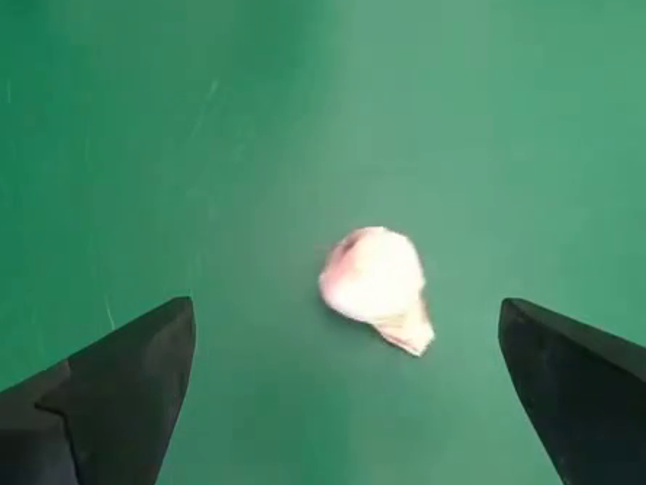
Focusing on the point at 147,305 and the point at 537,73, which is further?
the point at 537,73

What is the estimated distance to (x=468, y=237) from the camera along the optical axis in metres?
0.24

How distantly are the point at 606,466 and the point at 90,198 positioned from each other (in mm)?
248

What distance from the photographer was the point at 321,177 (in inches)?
9.91

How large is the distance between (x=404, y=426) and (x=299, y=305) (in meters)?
0.07

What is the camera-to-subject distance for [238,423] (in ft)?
0.72

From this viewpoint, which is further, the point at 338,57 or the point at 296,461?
the point at 338,57

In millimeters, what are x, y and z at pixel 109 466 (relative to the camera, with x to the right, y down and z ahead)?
(-32, 33, 68)

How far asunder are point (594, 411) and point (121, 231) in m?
0.23

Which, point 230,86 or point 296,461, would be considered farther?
point 230,86

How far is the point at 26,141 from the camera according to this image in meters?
0.25

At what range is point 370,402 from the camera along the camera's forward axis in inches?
8.83

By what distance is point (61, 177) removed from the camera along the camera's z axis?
24.9cm

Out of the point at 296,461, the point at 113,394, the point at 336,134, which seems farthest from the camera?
the point at 336,134

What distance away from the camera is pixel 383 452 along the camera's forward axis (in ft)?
0.72

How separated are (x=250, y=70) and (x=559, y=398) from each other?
237 mm

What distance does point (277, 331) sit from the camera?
0.23 meters

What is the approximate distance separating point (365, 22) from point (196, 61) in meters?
0.10

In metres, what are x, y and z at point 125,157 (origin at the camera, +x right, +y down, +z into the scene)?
(-0.108, -0.047, 0.253)

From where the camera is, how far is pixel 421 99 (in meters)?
0.26

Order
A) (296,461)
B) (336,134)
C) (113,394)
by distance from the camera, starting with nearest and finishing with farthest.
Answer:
(113,394)
(296,461)
(336,134)

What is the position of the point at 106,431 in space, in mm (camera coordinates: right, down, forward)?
(-31, 27, 66)

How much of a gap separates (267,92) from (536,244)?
16.6 centimetres
